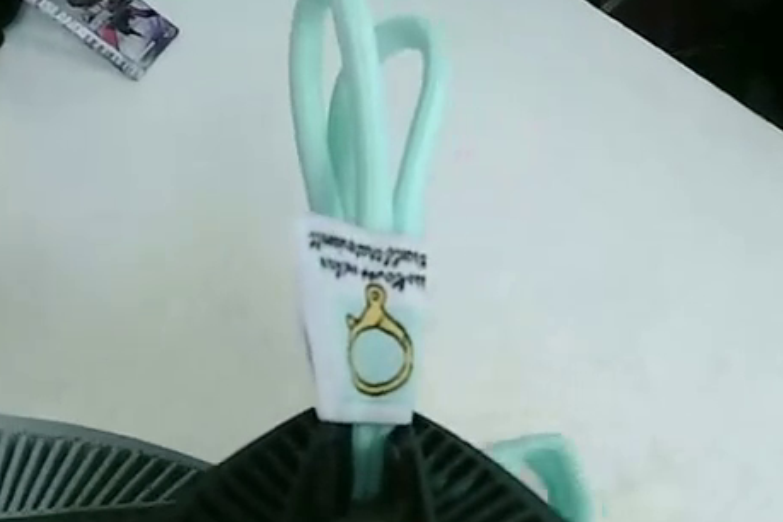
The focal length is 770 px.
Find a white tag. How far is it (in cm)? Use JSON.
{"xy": [362, 280], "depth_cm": 13.0}
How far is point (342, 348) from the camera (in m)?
0.130
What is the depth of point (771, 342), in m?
0.411
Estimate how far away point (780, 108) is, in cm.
80.0
